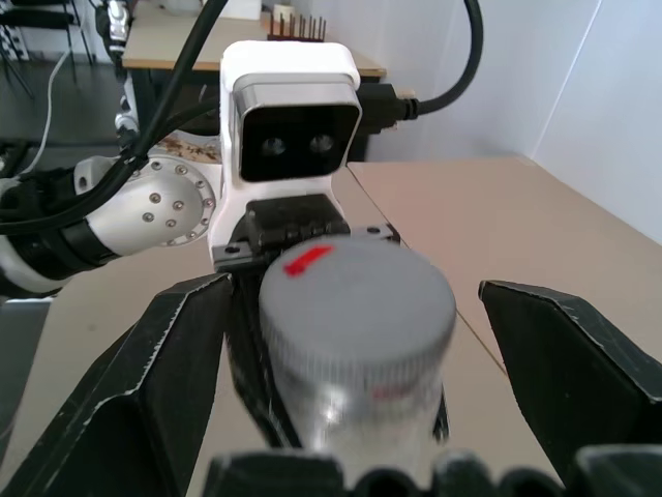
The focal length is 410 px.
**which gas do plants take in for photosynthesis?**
Carbon dioxide

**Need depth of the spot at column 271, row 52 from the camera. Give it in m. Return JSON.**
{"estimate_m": 0.137}

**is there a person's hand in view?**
No, there's no hand in view.

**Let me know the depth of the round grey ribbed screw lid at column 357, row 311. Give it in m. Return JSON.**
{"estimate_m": 0.096}

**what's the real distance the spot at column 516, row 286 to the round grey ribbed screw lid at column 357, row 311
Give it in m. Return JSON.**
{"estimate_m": 0.036}

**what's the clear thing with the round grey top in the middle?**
It's a clear container with a grey screw lid.

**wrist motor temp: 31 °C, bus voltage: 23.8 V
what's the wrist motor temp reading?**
The wrist motor is at 31 °C.

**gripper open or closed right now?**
Open, jaws apart

